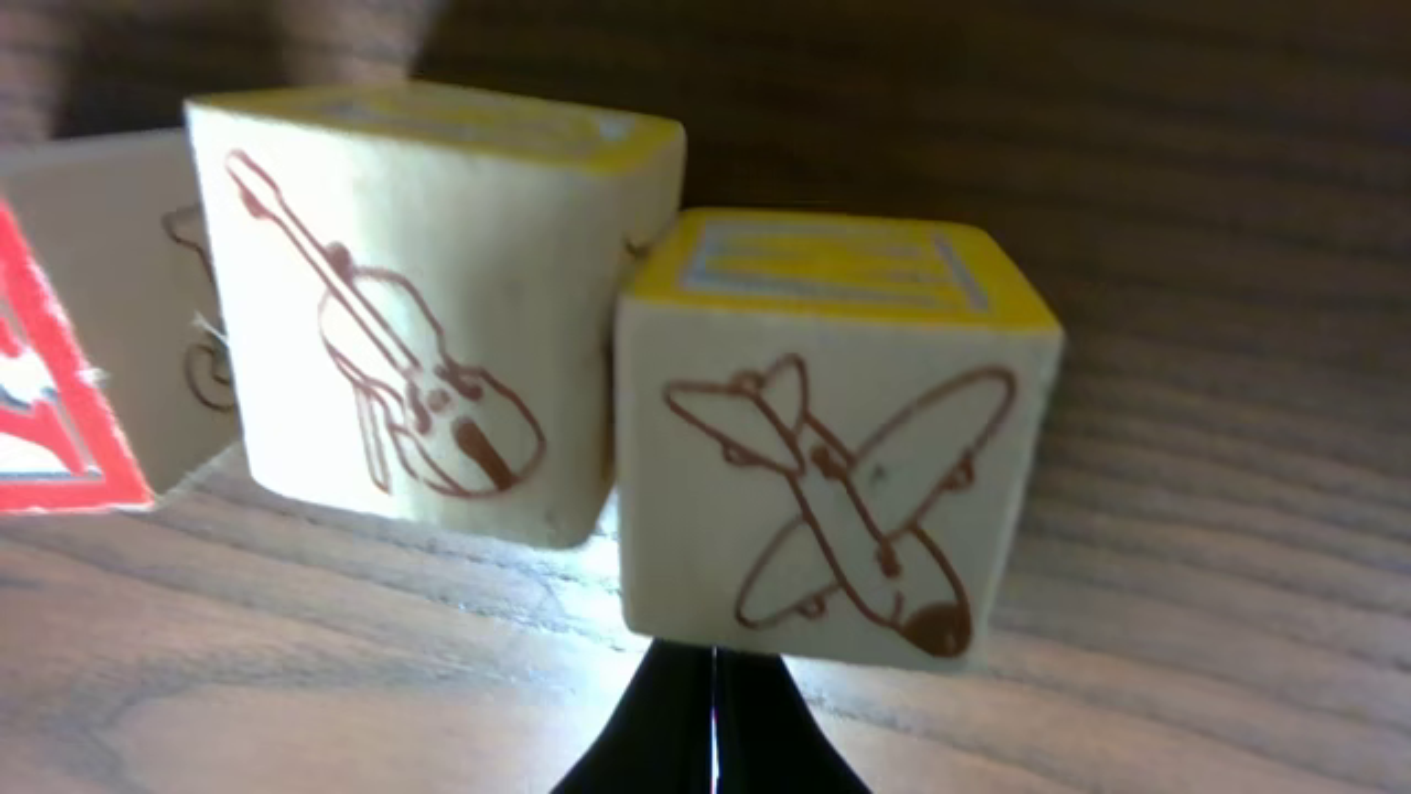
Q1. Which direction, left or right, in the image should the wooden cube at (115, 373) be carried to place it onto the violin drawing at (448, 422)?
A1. right

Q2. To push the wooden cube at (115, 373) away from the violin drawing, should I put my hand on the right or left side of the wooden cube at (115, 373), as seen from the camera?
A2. right

